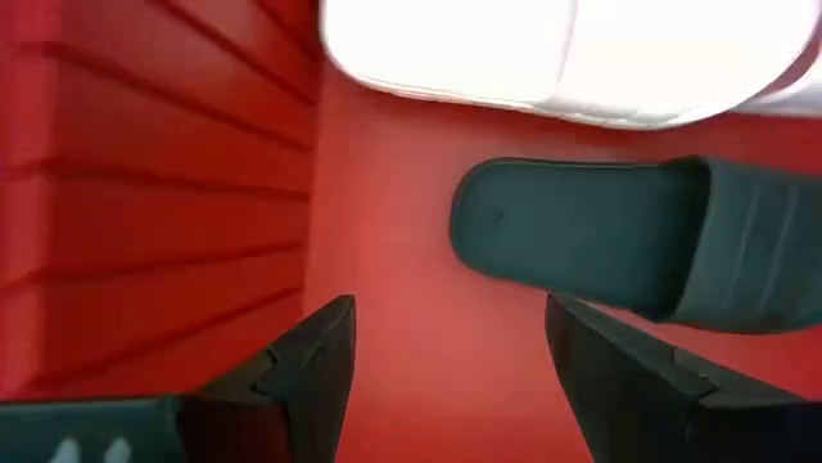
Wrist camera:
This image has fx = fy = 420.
how far is the black slide seen at (642, 245) off the gripper centerline, left or right? A rough figure will do.
Answer: Just about 12 centimetres right.
